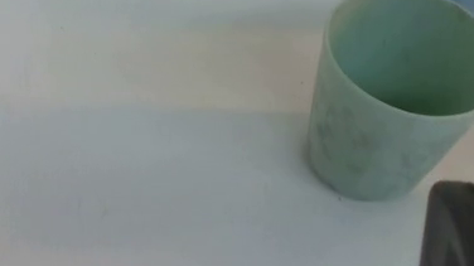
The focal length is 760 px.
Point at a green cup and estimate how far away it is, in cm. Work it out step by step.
Position in the image: (411, 68)
Edge pixels: (316, 173), (455, 3)
Size in the image = sqrt((455 - 316)^2 + (173 - 3)^2) = 220 px
Real size: about 10.6 cm
Distance from the camera = focal length * real size / size in the image = 760 * 10.6 / 220 = 36.6 cm
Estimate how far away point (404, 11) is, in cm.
36.9
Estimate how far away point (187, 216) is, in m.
0.365
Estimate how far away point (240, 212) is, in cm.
37.0
